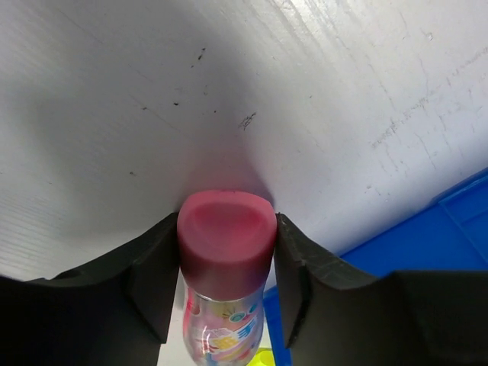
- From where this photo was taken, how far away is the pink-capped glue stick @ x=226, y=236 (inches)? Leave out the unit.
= 4.7
